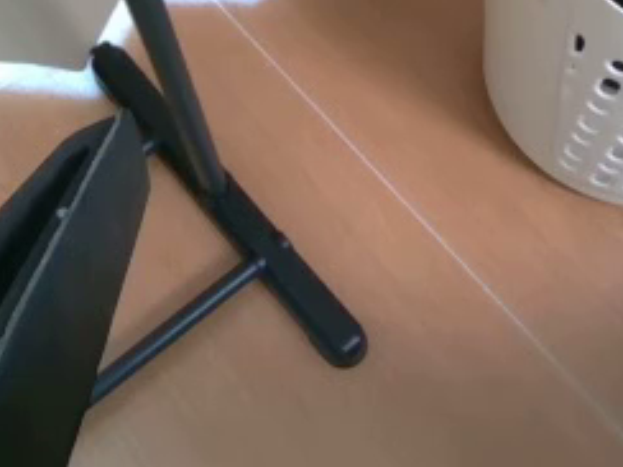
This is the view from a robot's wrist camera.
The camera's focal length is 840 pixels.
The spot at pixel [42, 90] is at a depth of 849 millimetres.
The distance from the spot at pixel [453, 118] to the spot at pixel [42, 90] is 408 millimetres.
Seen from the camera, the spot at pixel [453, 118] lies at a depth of 816 millimetres.
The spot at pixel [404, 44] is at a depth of 848 millimetres.
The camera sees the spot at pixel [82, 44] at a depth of 807 millimetres.
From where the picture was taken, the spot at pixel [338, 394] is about 724 millimetres away.
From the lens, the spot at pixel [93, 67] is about 823 millimetres away.
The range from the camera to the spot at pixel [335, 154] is 807 millimetres.
